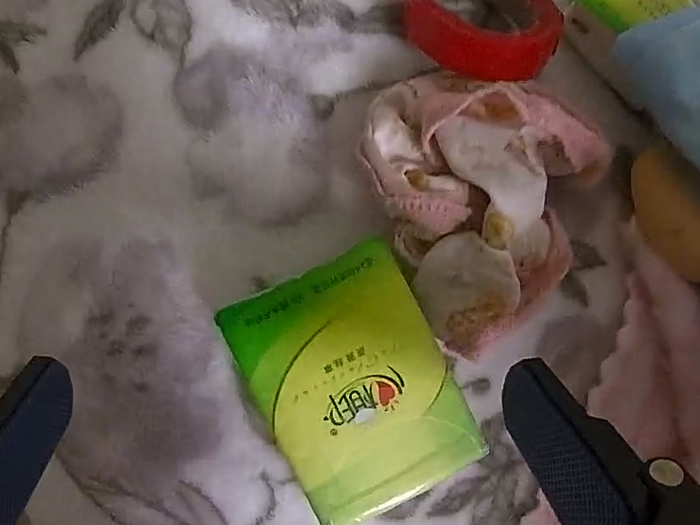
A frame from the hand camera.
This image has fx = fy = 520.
What is the distance between the camera and the green tissue pack seen at 339,359? Answer: 0.117 meters
From this photo, how wide is the green tissue pack seen at 339,359? Answer: 0.045 meters
